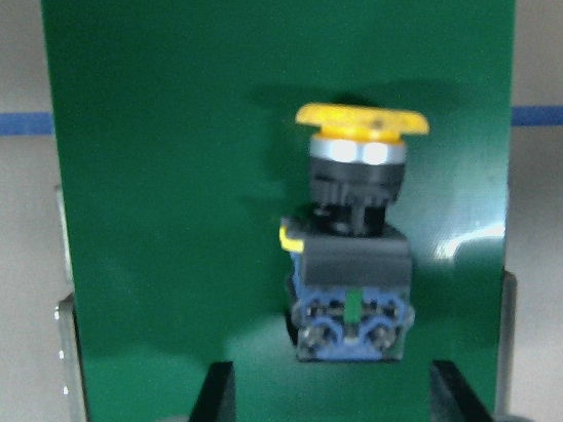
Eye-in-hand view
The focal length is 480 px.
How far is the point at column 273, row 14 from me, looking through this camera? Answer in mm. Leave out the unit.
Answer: 149
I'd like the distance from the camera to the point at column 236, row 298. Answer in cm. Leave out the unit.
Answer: 16.4
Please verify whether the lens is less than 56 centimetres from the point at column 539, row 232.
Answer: Yep.
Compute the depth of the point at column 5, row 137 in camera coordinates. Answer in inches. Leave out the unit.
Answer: 8.5
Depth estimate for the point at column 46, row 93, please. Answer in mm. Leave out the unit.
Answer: 215
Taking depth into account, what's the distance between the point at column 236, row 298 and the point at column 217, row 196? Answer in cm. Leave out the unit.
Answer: 3.6
